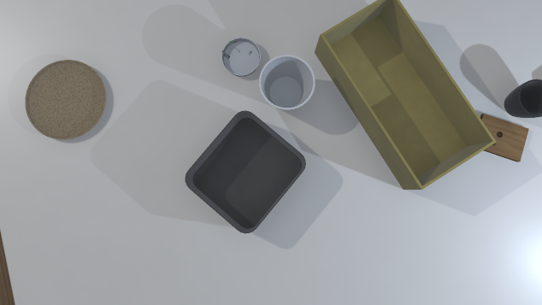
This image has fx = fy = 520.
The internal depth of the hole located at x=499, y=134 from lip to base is 0.009 m.
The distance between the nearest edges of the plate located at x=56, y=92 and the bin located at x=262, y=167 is 0.175 m.
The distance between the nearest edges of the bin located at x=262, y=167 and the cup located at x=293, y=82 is 0.027 m.
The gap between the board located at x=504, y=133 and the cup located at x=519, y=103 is 0.011 m.
